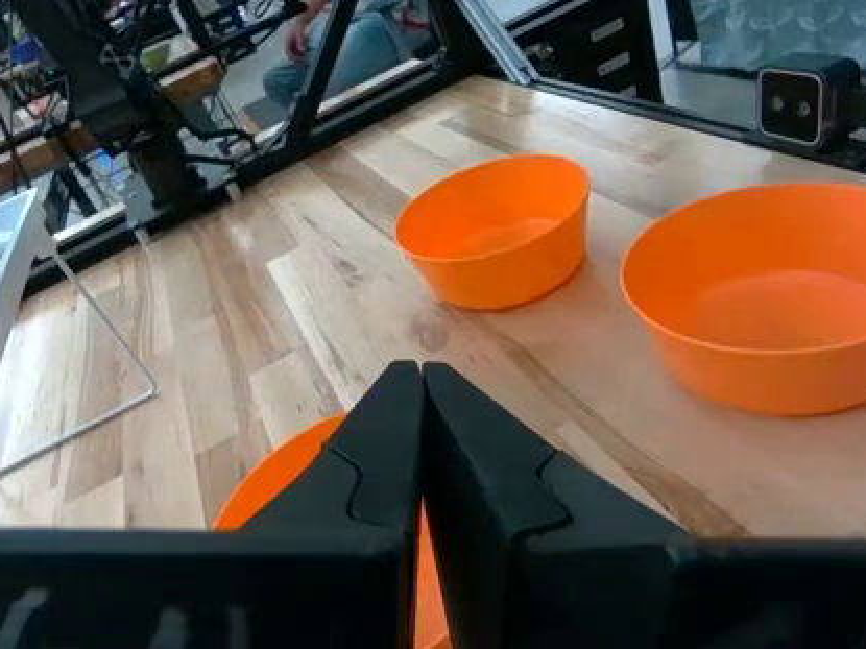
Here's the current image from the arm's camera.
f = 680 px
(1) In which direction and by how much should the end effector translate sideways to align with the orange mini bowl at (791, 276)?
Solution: Looks like 195 mm to the right.
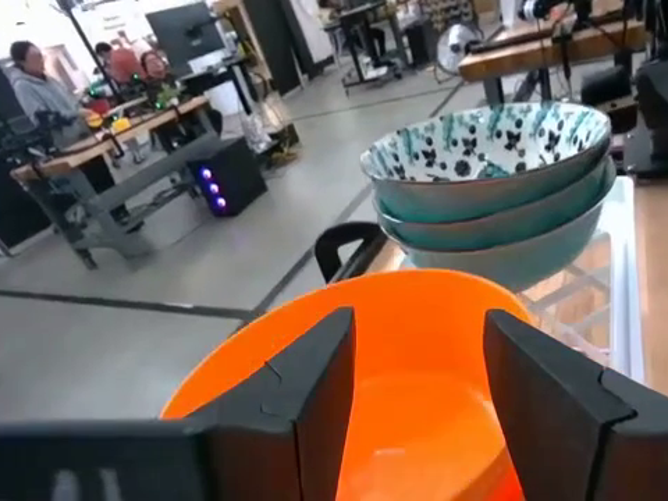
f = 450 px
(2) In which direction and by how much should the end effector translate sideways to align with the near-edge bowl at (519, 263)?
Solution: Looks like 48 mm to the right.
